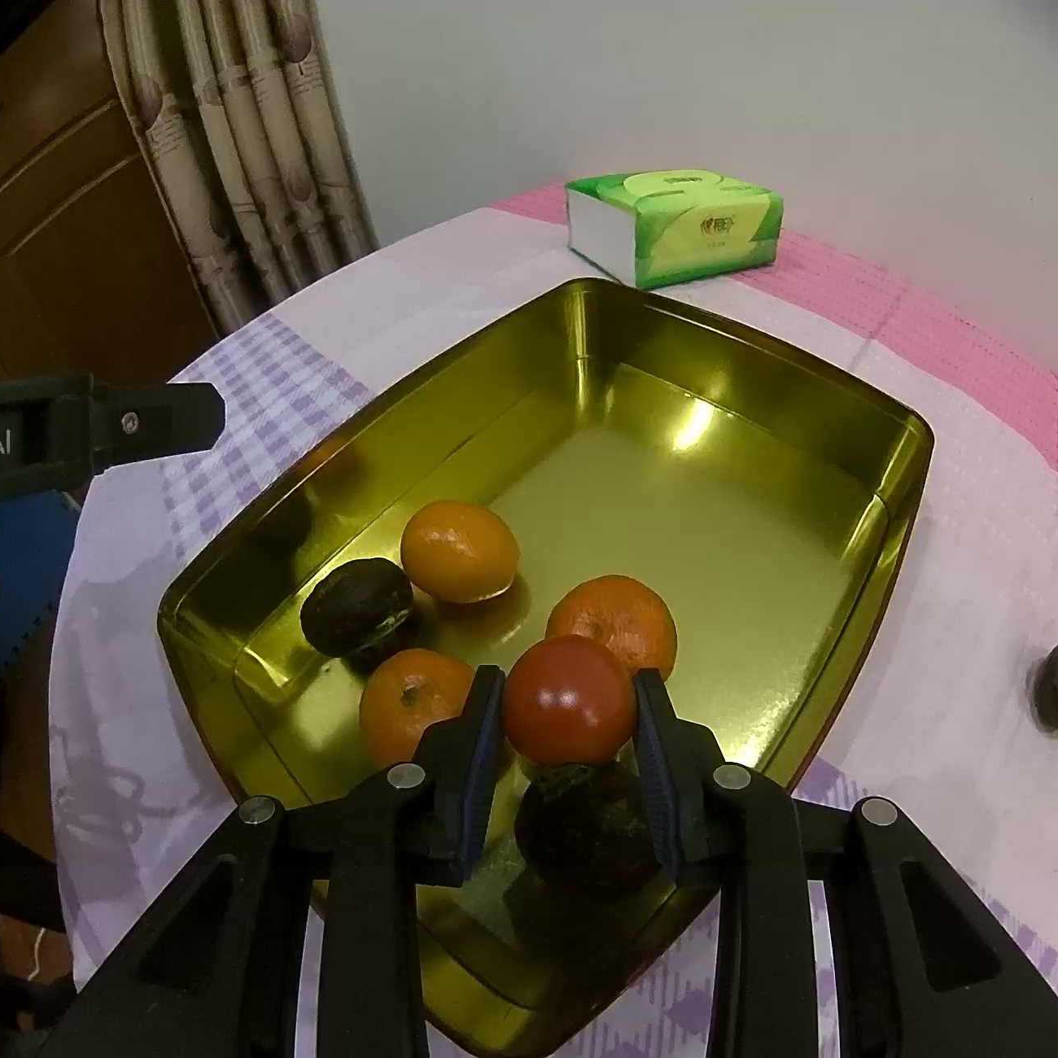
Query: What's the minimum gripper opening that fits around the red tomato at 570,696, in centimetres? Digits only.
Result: 2.8
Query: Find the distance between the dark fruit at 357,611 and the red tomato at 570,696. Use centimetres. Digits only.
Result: 8.0
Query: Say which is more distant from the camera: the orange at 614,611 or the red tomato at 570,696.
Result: orange
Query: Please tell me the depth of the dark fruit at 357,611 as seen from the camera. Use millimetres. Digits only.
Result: 145
